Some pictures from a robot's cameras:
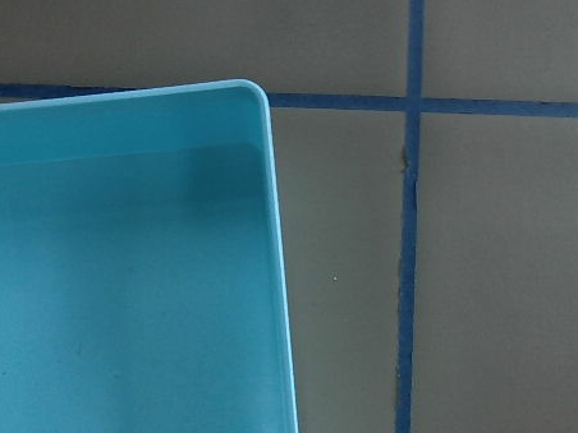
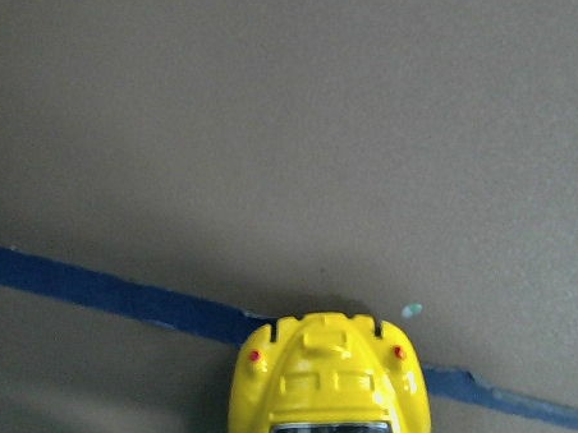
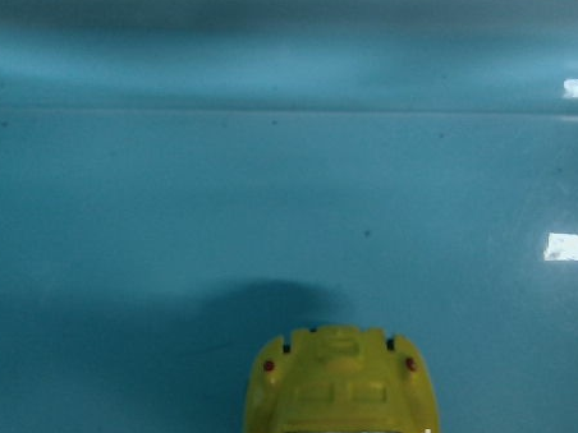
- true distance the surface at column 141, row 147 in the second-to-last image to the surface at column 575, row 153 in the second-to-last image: 106mm
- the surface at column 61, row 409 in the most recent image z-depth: 173mm
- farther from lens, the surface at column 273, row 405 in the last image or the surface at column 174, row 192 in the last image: the surface at column 174, row 192 in the last image
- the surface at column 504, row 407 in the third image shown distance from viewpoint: 171mm
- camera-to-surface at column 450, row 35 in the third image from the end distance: 414mm
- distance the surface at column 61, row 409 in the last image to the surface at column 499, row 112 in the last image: 150mm
